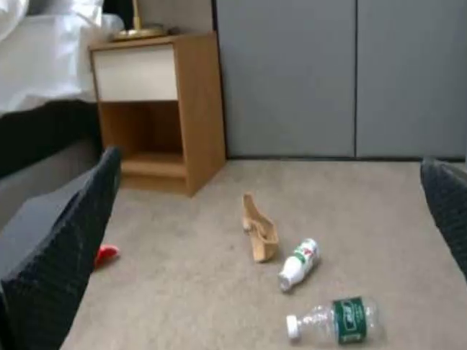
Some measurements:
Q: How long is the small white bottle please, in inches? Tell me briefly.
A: 5.2 inches.
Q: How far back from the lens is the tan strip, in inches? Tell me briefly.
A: It's roughly 35.4 inches from the lens.
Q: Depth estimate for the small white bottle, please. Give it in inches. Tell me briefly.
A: About 30.6 inches from the camera.
